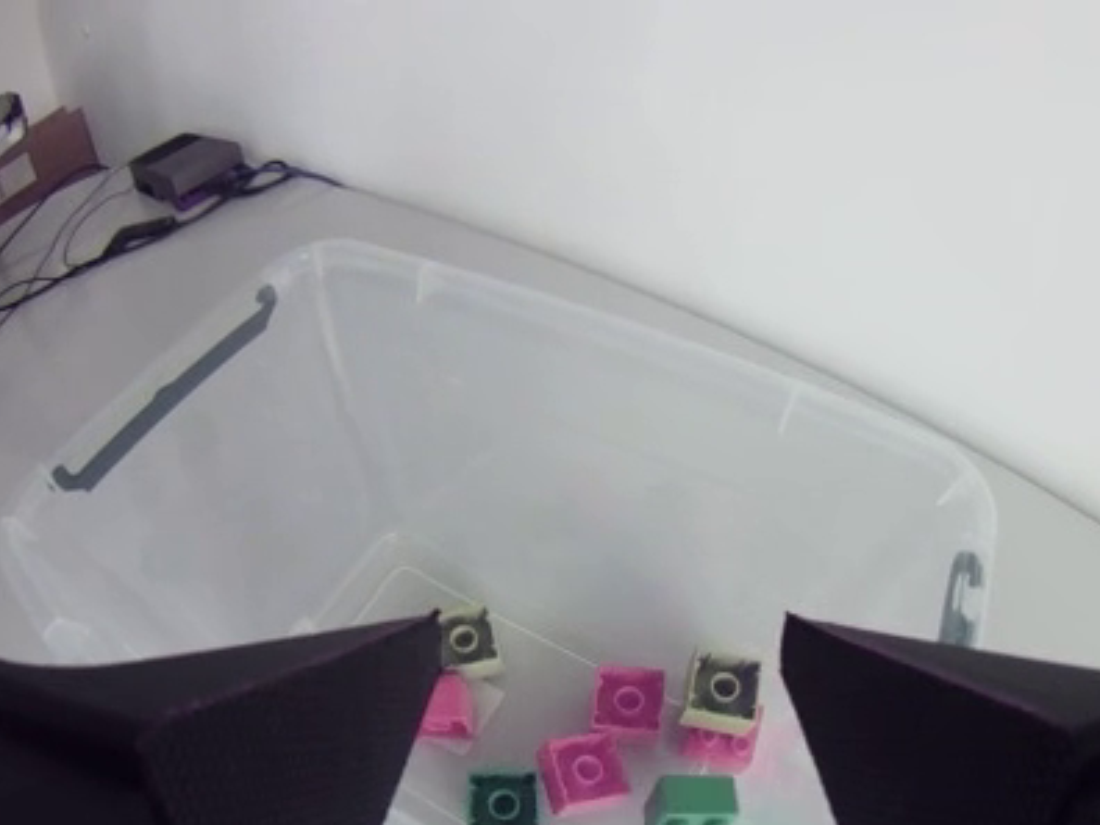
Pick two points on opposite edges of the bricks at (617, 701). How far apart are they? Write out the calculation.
True size ≈ 3.2 cm
Endpoints: (593, 701), (662, 701)
Apparent size = 662 − 593 = 69 px
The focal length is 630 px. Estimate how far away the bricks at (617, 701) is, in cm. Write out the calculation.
Distance from the camera = focal length × true size / apparent size = 630 × 3.2 / 69 = 29.2 cm
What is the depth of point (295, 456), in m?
0.270
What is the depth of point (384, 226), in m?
0.602
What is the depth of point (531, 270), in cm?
54.6
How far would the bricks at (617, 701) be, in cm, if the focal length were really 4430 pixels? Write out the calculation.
Distance from the camera = focal length × true size / apparent size = 4430 × 3.2 / 69 = 205.4 cm
